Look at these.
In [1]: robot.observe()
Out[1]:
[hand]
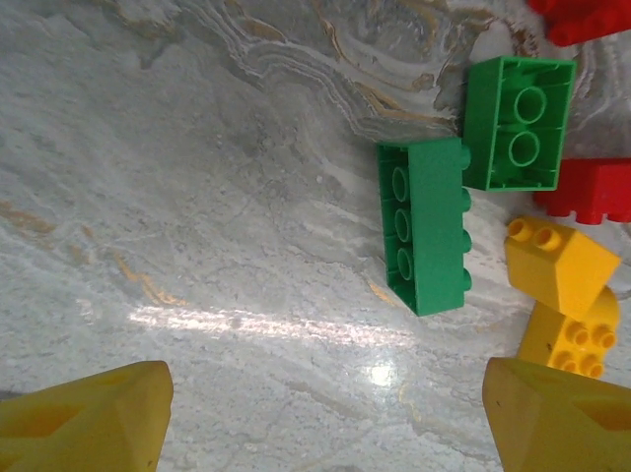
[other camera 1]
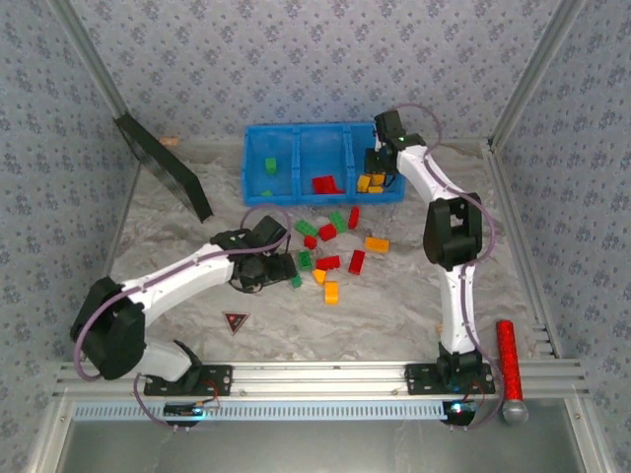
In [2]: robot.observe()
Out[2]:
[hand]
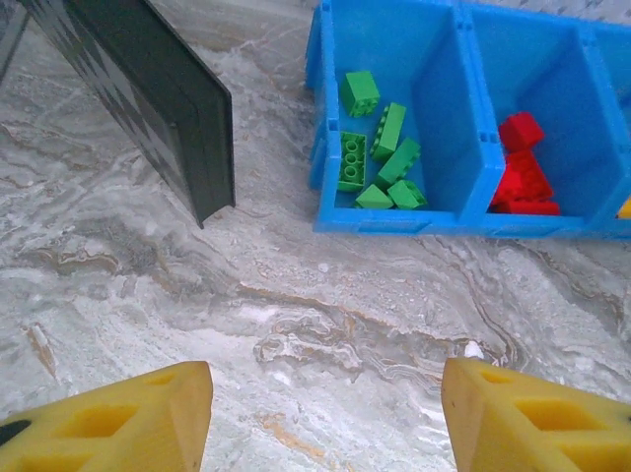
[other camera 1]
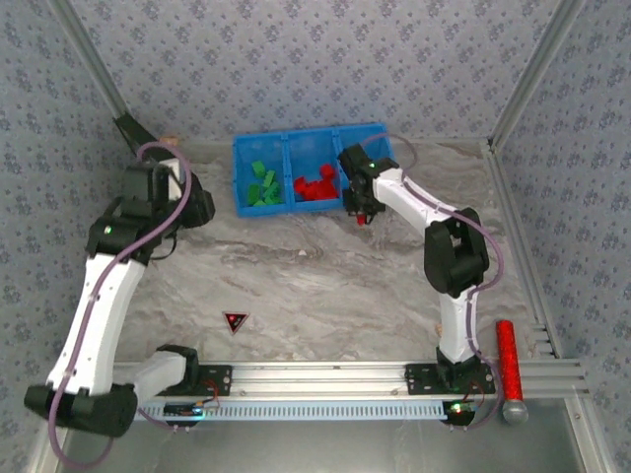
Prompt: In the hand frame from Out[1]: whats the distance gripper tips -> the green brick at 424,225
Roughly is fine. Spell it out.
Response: Three inches.

